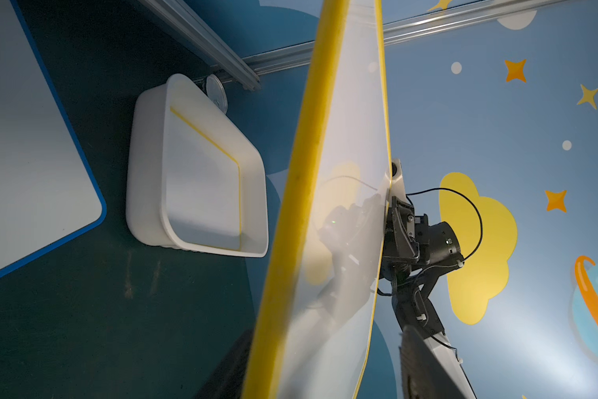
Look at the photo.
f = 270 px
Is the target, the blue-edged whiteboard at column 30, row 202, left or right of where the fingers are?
Left.
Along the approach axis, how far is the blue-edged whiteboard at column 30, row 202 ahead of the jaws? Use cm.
14.4 centimetres.
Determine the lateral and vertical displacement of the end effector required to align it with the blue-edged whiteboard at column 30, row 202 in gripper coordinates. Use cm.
27.3 centimetres to the left / 3.8 centimetres down.
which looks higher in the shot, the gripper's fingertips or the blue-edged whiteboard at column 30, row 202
The blue-edged whiteboard at column 30, row 202.
